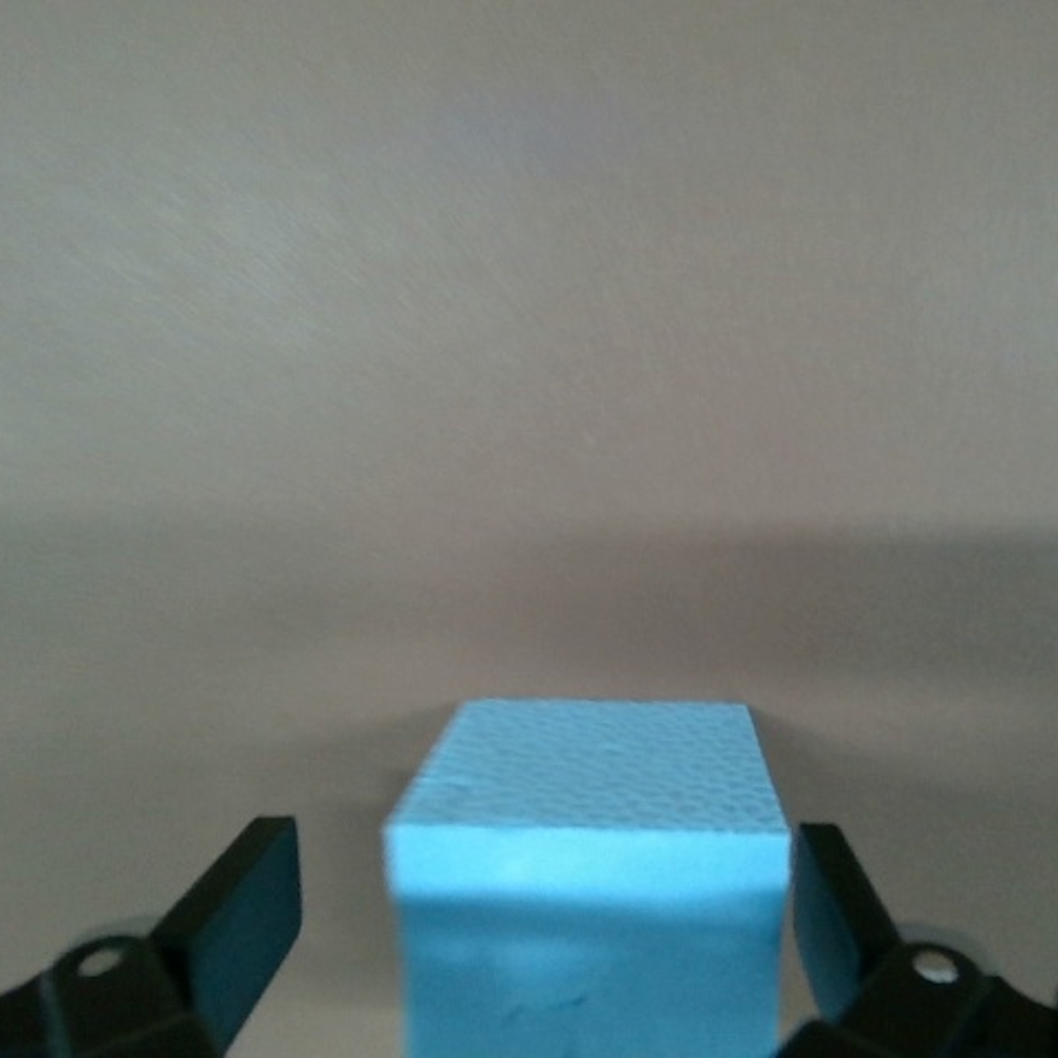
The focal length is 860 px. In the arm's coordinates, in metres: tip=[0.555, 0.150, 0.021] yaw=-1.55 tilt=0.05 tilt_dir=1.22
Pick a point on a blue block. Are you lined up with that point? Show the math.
Blue block: at (587, 871)
Going straight down, the gripper lands at: (555, 842)
Error right in the image ≈ 0.008 m
Error up in the image ≈ 0.012 m (measured in the arm's xy plane; from this camera angle, the point appears below the landing spot)
Image right, in the arm's axes = (cos(yaw), sin(yaw)) = (cos(-1.55), sin(-1.55)) = (0.021, -1.000)
Image up, in the arm's axes = (-sin(yaw), cos(yaw)) = (1.000, 0.021)
Move = error right · image right + error up · image up = 0.008 · (0.021, -1.000) + 0.012 · (1.000, 0.021) = (0.012, -0.008) m
New position = tip + move = (0.555, 0.150) + (0.012, -0.008) = (0.567, 0.142) m
Length of the move = √(0.012² + (-0.008)²) = 0.014 m
Lined up (within 0.02 m)? 0.014 < 0.02, so yes
